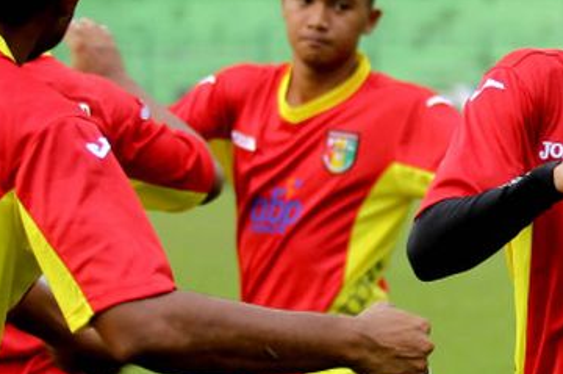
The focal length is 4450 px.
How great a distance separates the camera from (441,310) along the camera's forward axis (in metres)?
38.8

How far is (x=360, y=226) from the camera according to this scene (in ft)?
51.1

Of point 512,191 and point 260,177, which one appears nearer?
point 512,191

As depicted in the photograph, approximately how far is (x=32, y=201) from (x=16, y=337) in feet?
13.8

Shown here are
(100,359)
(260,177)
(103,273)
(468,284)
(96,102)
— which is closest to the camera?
(103,273)

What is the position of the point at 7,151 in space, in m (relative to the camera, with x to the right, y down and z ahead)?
(-0.53, -0.07, 8.61)

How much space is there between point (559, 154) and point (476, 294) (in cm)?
3089

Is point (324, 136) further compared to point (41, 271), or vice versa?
point (324, 136)

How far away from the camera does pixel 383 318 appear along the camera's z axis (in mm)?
9014

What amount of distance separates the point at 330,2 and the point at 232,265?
2839 cm

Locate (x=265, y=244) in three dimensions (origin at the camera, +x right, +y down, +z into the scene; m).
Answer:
(-0.06, 0.20, 15.40)

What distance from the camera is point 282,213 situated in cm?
1550

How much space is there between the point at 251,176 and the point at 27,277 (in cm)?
656

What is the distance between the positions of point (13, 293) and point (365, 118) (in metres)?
6.73

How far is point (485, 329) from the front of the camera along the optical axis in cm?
3644

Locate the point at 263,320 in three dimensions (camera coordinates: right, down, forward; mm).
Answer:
(-35, 260, 8714)

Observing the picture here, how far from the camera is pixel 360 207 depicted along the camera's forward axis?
615 inches

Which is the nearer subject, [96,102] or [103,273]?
[103,273]

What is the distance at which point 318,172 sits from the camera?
15594 millimetres

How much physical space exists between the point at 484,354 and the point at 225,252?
48.3 ft

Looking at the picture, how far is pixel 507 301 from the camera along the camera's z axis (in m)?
40.9

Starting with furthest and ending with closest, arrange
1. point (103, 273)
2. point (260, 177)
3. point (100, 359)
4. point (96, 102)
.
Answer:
point (260, 177) > point (96, 102) > point (100, 359) > point (103, 273)

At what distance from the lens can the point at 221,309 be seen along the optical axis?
8590 millimetres
